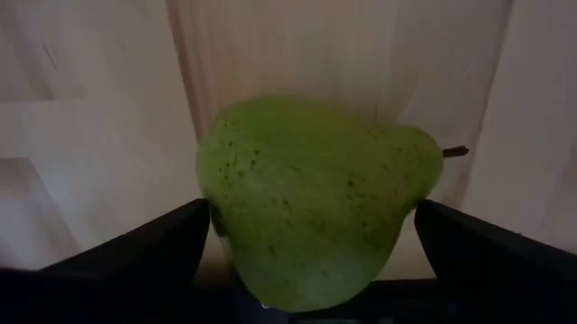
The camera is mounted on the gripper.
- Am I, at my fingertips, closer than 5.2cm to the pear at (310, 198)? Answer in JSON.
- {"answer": true}
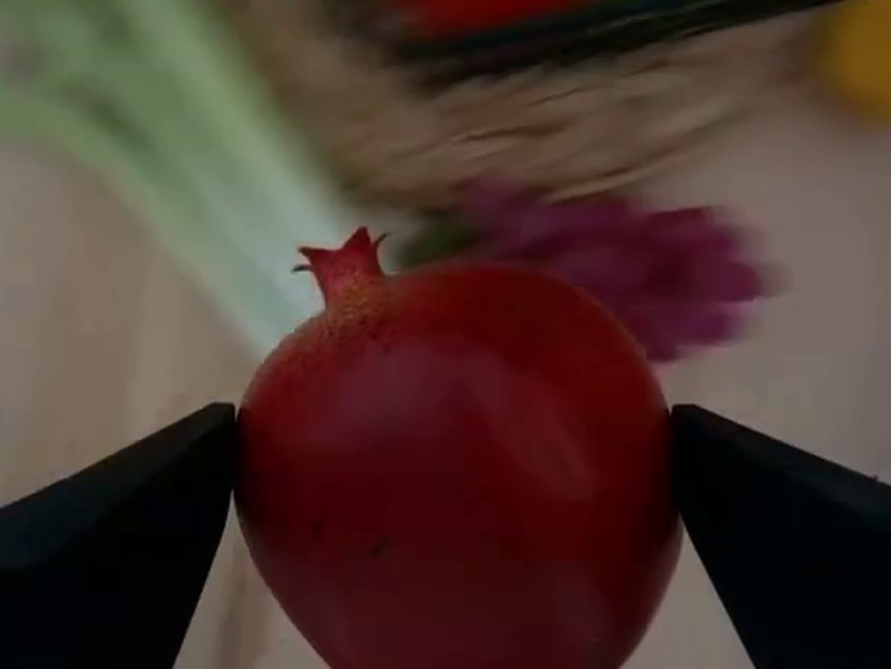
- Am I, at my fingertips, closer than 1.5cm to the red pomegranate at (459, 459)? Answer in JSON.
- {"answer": false}
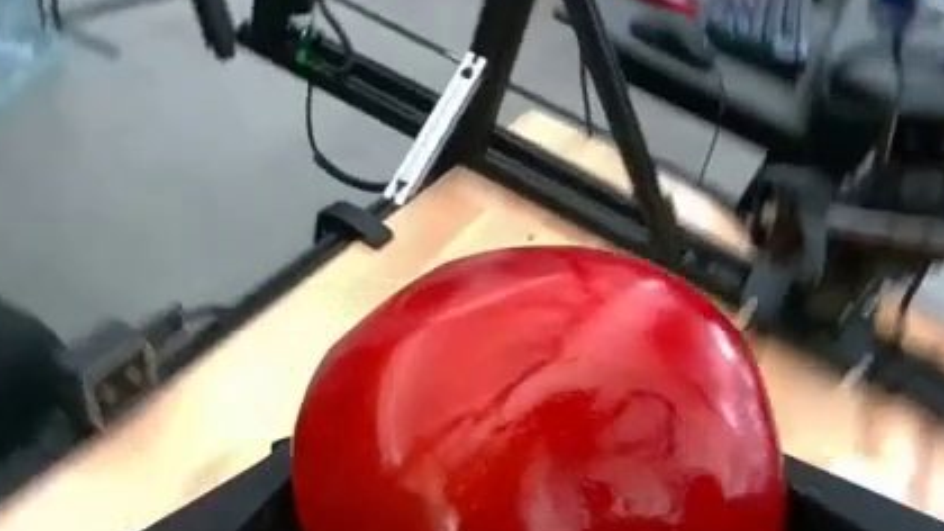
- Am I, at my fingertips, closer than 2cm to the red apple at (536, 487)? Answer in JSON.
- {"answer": false}
